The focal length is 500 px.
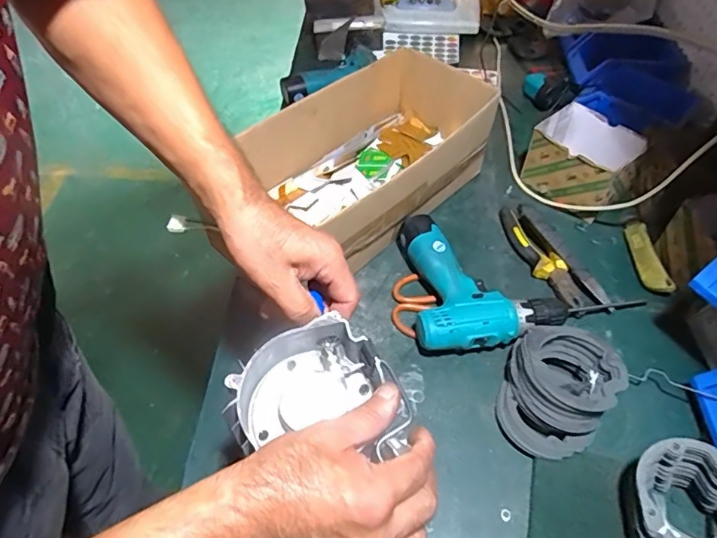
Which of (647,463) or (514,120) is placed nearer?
(647,463)

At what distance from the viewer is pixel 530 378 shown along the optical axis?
1.765 ft

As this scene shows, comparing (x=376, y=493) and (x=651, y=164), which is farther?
(x=651, y=164)

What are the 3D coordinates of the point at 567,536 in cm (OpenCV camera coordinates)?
(19.9, 25.4, 48.0)

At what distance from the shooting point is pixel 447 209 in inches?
31.36

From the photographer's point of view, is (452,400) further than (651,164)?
No

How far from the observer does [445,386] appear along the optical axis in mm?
598

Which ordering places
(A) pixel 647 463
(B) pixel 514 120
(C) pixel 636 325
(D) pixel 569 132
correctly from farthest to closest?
(B) pixel 514 120 > (D) pixel 569 132 > (C) pixel 636 325 > (A) pixel 647 463

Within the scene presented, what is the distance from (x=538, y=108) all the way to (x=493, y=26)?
0.313 metres

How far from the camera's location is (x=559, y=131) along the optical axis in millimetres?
799

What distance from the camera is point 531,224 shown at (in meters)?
0.716

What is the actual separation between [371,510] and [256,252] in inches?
8.10

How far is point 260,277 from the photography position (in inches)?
15.78

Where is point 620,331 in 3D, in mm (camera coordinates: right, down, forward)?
(333, 79, 640)

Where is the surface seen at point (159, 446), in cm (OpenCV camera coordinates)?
(-49.3, 43.9, 125.2)

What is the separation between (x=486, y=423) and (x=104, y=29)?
0.515 metres

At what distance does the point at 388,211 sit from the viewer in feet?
2.109

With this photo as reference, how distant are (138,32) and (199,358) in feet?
3.528

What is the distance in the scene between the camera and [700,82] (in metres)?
0.849

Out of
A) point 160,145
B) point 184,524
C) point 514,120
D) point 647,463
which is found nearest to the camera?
point 184,524

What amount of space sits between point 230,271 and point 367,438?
4.357 ft

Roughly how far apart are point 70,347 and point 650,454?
617 millimetres

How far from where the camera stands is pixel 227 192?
1.289 ft
